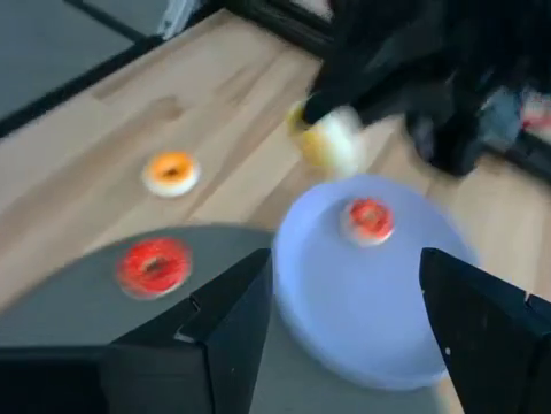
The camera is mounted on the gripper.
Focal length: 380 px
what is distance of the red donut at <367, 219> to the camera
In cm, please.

36.4 cm.

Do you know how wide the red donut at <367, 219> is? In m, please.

0.050 m.

